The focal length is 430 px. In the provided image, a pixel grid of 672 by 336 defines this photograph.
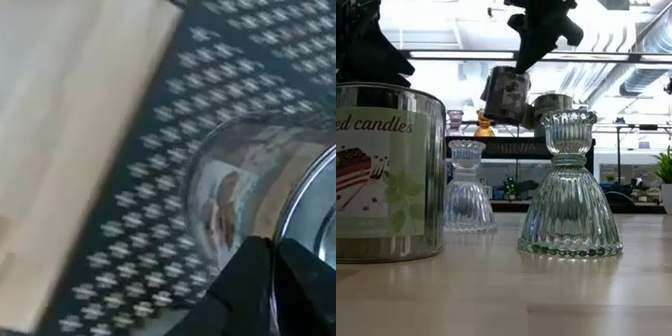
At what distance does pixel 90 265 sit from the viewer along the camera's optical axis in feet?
0.700

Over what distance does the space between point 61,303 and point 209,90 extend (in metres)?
0.132

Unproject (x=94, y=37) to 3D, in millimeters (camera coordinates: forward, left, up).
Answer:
(353, 56, 103)

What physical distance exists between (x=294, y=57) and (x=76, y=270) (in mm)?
174

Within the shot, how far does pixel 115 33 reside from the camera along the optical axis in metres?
0.359

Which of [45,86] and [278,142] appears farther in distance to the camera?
[45,86]

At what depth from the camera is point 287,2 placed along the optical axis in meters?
0.254

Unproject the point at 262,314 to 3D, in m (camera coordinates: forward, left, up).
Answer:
(0.064, -0.015, -0.023)

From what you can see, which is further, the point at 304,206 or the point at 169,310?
the point at 169,310

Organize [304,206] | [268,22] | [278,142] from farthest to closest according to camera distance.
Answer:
[268,22] → [278,142] → [304,206]

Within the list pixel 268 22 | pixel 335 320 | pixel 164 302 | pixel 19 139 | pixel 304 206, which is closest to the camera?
pixel 335 320

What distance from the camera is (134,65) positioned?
0.364m

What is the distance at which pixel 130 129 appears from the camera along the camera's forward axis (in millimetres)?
220

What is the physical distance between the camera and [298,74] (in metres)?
0.256

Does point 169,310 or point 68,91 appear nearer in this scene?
point 169,310

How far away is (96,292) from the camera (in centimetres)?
21.4

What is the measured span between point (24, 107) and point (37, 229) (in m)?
0.092

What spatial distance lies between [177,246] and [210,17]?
0.126 meters

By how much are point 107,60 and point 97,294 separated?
0.676 feet

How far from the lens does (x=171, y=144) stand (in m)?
0.227

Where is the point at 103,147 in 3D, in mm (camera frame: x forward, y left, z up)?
(355, 50, 16)

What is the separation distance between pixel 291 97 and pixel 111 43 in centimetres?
16.8

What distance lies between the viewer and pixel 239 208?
0.421 feet
